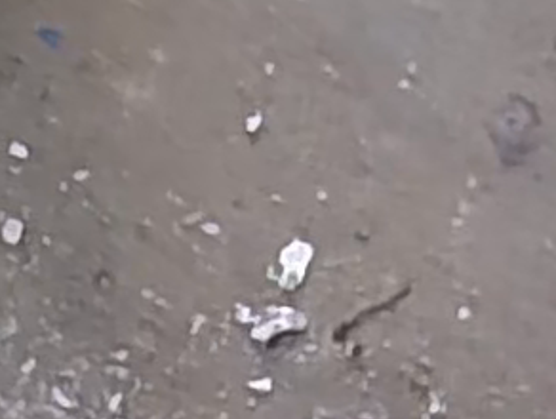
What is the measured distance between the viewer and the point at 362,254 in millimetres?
563

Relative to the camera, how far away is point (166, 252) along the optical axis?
54.5 centimetres

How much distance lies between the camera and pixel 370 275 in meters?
0.563

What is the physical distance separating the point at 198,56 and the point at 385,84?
8.1 centimetres

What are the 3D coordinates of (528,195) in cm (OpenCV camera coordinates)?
(10.8, -0.7, 57.4)

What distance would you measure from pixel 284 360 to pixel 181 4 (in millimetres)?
155

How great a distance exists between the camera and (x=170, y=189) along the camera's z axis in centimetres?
54.4

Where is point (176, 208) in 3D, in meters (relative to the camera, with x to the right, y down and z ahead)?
(-0.043, 0.000, 0.544)

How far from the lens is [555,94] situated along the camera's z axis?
1.882ft

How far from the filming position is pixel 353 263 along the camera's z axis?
56.2 cm

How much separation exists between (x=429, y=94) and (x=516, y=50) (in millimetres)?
43

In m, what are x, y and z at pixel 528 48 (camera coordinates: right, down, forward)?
(0.108, -0.070, 0.570)

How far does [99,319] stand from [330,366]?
0.327 feet

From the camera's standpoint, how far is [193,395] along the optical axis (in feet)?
1.806

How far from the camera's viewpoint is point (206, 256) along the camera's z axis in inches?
21.58

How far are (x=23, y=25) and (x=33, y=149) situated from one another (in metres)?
0.051

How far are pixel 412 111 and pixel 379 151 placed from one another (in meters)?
0.023

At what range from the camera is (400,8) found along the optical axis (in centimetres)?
55.9
